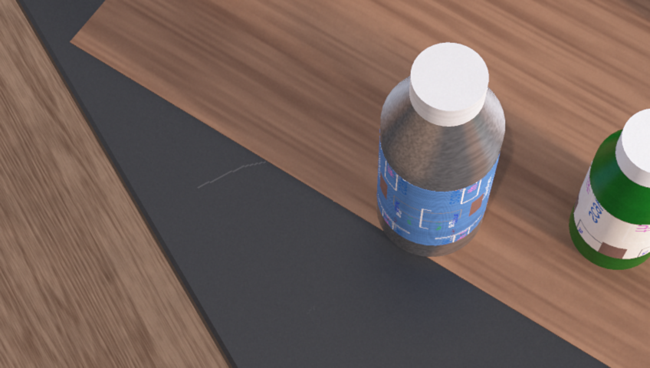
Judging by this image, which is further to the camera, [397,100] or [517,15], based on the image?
[517,15]

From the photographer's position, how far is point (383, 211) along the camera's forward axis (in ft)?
1.834

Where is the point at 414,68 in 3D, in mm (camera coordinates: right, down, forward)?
(34, -45, 469)

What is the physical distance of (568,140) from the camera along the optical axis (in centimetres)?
59.7

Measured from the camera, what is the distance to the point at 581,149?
1.950ft

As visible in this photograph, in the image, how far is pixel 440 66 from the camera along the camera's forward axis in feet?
1.539

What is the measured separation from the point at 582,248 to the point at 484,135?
109mm

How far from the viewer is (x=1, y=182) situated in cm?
146.3

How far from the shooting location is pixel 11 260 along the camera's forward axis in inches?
55.97

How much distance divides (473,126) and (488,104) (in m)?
0.014

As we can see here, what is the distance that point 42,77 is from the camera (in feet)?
4.993

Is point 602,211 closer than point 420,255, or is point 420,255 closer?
point 602,211

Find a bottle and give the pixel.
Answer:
[438, 152]

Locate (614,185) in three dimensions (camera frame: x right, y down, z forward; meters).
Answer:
(0.121, 0.000, 0.508)

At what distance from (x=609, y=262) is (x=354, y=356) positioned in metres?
0.126

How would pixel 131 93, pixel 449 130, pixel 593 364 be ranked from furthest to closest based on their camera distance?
pixel 131 93 → pixel 593 364 → pixel 449 130

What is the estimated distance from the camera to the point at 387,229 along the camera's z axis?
0.571 metres
